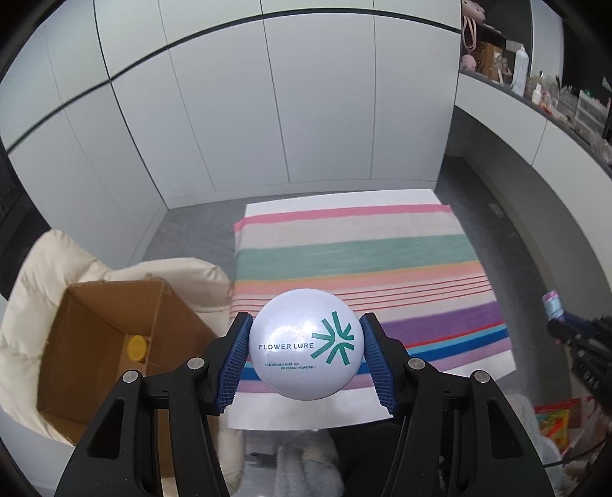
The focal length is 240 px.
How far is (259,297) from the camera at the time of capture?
443 mm

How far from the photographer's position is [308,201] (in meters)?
0.608

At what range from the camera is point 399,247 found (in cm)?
48.7

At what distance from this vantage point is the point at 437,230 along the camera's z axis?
0.509 m

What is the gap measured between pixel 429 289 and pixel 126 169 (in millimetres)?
1503

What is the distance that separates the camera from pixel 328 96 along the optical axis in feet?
2.957

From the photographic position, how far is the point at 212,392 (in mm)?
66

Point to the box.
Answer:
(77, 344)

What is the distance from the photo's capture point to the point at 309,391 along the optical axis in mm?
98

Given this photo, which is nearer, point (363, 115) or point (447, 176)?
point (363, 115)

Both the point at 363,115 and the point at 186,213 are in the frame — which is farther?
the point at 186,213

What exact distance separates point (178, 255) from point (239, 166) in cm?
60.0

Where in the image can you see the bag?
[554, 421]

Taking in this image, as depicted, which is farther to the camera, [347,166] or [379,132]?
[347,166]

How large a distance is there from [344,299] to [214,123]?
1.092 meters

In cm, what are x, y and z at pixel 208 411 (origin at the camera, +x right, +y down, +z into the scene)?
(-3.2, 5.1, 6.2)

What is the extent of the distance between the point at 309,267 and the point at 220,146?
3.284 ft

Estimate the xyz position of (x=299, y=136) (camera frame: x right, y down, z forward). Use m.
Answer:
(-0.026, -0.615, 1.079)

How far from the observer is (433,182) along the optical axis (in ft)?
4.069
